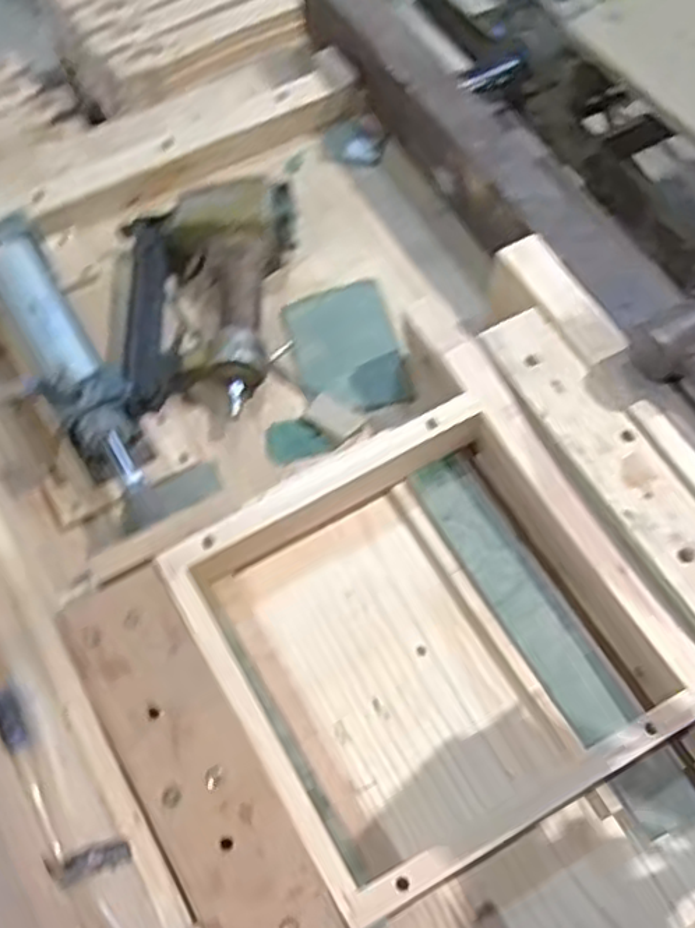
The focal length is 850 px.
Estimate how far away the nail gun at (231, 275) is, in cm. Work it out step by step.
Opposite edges: (233, 180), (234, 416)
Actual size ≈ 20.4 cm
Size in the image = √((234 − 233)² + (416 − 180)²) = 236 px
Depth = focal length × actual size / size in the image = 850 × 20.4 / 236 = 73.5 cm
